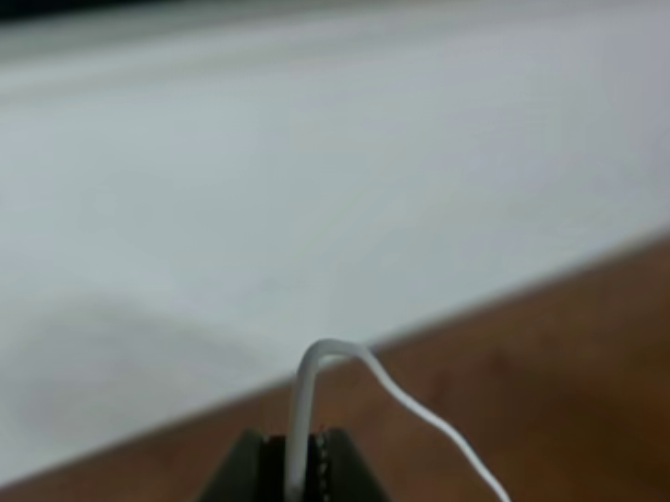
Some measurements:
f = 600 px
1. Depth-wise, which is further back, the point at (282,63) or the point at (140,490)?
The point at (140,490).
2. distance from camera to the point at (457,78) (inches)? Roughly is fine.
~19 in.
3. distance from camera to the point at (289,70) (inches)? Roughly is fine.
~16 in.
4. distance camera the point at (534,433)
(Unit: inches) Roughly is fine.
~24 in.
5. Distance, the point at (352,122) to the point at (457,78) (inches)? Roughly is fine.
~4 in.
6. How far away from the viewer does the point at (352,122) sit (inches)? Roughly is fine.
~18 in.
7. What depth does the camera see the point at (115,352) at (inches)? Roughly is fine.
~19 in.
